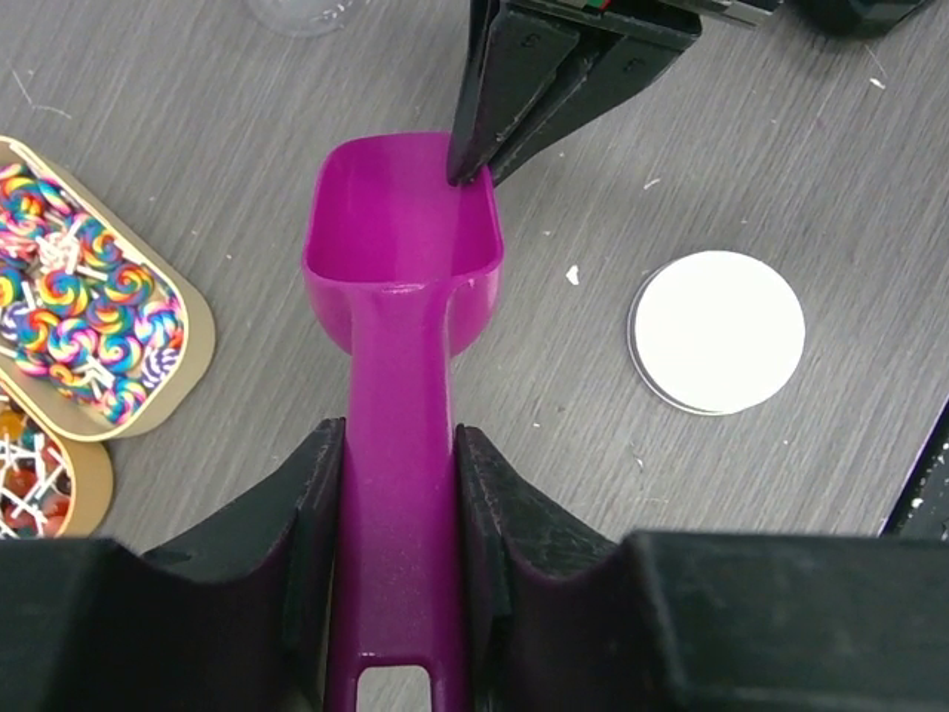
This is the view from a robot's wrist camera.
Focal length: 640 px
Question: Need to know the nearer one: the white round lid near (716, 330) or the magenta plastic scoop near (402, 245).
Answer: the magenta plastic scoop

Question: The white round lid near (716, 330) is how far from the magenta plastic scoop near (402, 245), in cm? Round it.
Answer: approximately 18cm

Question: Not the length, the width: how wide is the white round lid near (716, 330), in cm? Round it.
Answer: approximately 8cm

